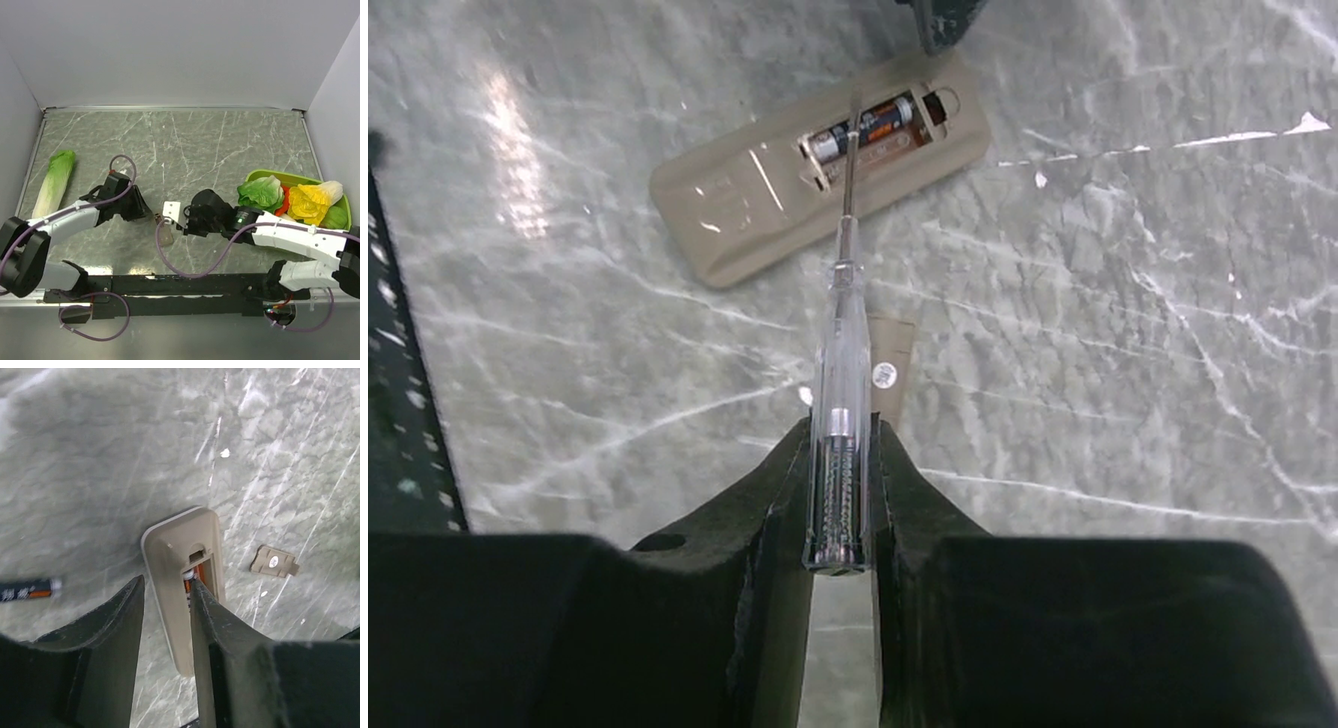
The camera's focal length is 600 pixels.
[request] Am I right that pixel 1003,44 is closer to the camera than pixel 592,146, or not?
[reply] no
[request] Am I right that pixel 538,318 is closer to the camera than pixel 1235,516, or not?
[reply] yes
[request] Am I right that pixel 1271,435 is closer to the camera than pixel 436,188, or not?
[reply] no
